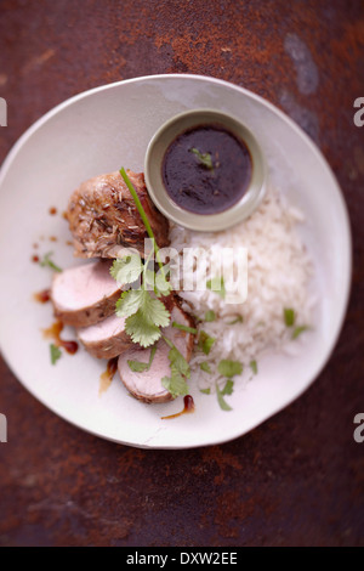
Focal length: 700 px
Operator: the herb sprig, width
[A] 1.9 cm
[B] 1.0 cm
[C] 3.7 cm
[D] 7.1 cm
Robot: C
Operator: Could you tell me how long the herb sprig is in the real world?
[A] 10.8 cm
[B] 7.4 cm
[C] 22.9 cm
[D] 15.7 cm
Robot: D
Operator: For this image, determine the depth of the pile of steamed rice.
[A] 51.7 cm
[B] 24.5 cm
[C] 35.6 cm
Robot: A
Operator: What gripper opening do I need for the small ceramic bowl?
[A] 8.4 cm
[B] 27.4 cm
[C] 12.4 cm
[D] 18.5 cm
Robot: A
